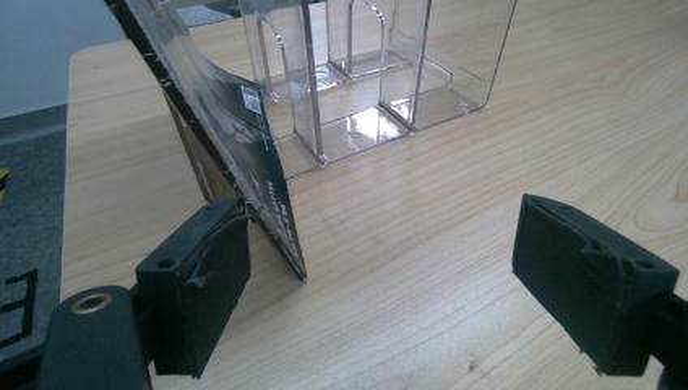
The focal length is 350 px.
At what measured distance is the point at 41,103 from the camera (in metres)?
1.291

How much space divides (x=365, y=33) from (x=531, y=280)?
0.393 meters

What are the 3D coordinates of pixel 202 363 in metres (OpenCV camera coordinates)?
(-0.028, 0.033, 0.070)

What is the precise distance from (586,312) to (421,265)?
0.416 ft

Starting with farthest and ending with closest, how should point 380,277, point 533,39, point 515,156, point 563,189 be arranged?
point 533,39, point 515,156, point 563,189, point 380,277

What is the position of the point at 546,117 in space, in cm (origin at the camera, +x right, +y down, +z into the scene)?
(17.1, -6.6, 29.6)

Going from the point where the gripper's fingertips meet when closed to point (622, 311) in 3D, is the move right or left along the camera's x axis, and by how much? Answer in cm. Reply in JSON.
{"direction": "right", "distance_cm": 4.2}

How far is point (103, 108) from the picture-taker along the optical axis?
0.318 metres

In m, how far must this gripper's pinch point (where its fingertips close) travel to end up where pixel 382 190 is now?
0.126

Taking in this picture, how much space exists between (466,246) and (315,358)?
106mm

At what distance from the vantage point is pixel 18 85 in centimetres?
123.0

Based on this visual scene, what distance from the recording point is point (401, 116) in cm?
28.9

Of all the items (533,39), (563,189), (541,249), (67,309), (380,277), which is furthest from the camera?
(533,39)

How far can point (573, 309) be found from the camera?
7.6 cm

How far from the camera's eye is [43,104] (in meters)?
1.297

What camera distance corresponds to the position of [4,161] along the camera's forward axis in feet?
3.966

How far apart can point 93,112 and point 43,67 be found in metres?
1.290

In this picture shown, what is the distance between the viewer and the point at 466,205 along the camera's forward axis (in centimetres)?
22.8

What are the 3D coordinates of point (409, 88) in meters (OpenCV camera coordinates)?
(0.055, -0.090, 0.296)

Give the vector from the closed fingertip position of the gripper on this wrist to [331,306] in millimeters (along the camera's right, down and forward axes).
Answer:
(-16, 50, 68)

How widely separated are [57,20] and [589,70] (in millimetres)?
1517

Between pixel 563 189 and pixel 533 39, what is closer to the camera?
pixel 563 189

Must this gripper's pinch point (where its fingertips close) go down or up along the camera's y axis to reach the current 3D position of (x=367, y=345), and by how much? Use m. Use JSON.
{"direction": "down", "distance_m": 0.064}

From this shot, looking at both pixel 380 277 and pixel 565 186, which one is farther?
pixel 565 186

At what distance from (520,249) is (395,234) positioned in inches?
4.74

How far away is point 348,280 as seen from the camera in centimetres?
19.2

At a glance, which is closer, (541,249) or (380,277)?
(541,249)
